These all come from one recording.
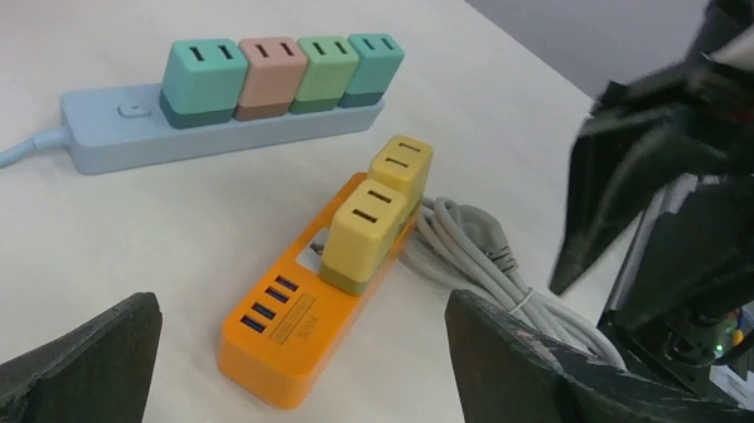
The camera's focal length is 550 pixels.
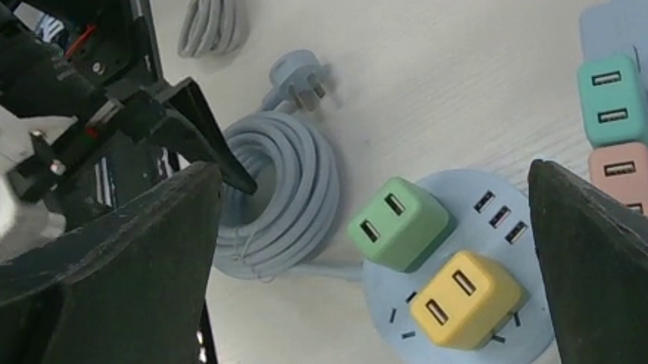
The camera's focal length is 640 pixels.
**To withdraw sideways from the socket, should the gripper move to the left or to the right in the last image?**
left

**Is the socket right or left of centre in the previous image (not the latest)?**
left

